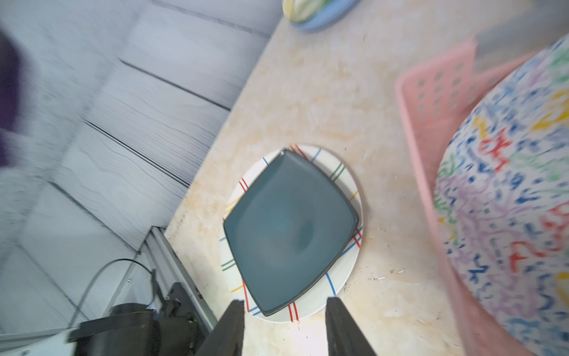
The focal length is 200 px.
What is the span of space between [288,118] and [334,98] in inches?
3.48

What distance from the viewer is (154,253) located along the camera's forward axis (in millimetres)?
473

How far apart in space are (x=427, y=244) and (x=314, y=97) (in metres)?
0.273

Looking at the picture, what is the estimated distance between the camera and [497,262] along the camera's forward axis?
6.56 inches

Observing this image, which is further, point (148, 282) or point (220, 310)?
point (148, 282)

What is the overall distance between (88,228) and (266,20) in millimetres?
631

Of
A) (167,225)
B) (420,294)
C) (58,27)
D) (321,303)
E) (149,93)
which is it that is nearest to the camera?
(420,294)

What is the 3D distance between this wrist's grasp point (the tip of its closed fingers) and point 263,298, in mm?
210

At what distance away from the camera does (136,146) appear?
16.96 inches

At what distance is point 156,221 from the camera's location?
51.9 centimetres

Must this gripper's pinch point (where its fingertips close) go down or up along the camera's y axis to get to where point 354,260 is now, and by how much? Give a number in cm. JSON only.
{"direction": "down", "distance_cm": 2.9}

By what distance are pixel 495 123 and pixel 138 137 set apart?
1.843 feet

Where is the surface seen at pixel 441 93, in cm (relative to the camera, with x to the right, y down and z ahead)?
(15.8, -8.8, 19.6)

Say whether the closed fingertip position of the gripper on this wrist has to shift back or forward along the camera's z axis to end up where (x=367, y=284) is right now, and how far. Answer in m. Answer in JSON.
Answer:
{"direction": "forward", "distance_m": 0.129}

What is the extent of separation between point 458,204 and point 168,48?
539mm

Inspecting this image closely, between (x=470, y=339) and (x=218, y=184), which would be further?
(x=218, y=184)

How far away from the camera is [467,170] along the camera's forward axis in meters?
0.195

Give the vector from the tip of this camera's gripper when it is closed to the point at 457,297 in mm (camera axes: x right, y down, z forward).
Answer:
(112, 14, 31)

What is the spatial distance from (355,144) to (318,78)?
159mm

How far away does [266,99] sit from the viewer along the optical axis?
435 millimetres

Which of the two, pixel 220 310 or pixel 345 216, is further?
pixel 220 310

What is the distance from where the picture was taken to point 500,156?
0.579ft

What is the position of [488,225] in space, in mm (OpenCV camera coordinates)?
(183, 30, 175)

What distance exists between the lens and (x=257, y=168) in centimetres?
37.3

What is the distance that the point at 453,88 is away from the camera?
192mm

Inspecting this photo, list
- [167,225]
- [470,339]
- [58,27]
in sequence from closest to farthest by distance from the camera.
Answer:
[470,339] → [58,27] → [167,225]

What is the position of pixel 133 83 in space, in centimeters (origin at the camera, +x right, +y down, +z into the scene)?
(-29.1, -19.3, 39.1)
